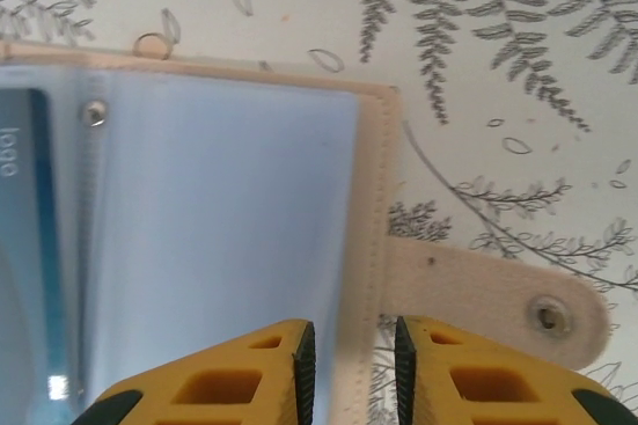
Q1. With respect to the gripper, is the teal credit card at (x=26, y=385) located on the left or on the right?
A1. left

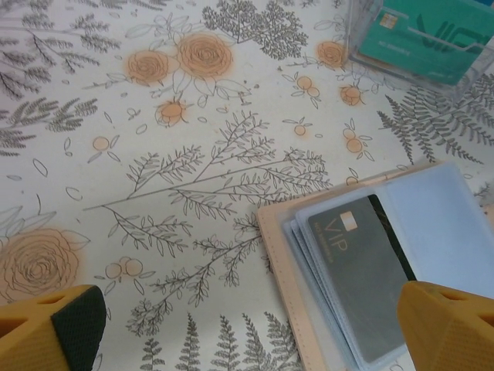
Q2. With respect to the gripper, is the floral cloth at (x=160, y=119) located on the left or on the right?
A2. left

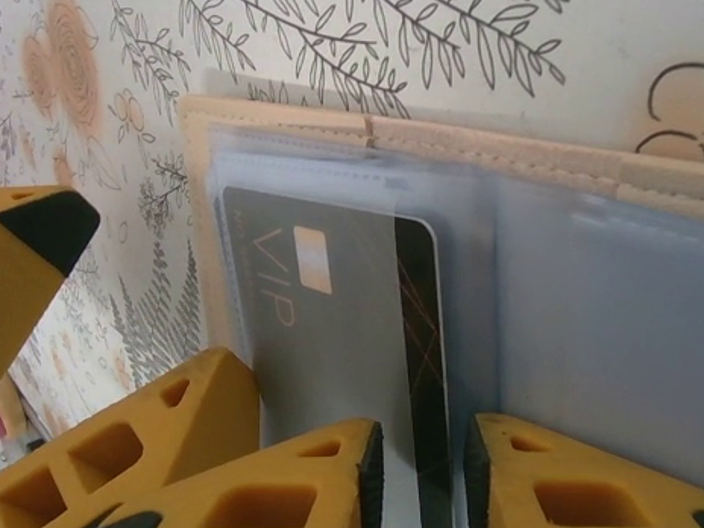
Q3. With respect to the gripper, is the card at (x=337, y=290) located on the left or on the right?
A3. left

